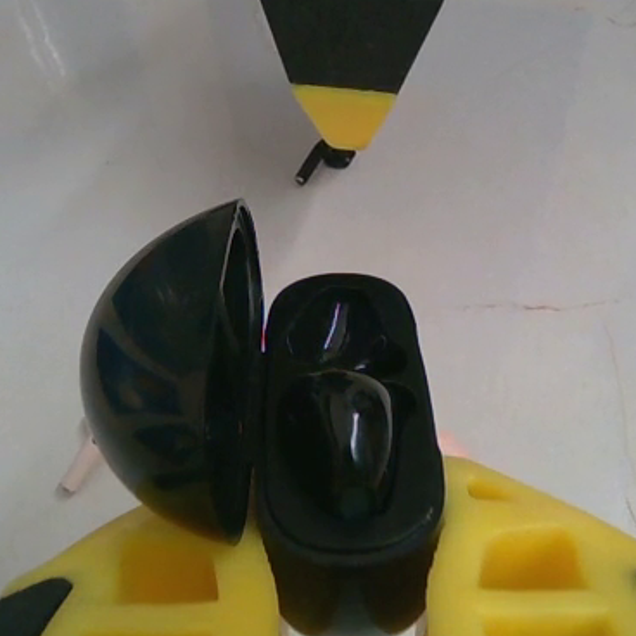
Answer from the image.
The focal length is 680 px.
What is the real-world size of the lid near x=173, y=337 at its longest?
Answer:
0.033 m
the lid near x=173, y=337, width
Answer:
0.021 m
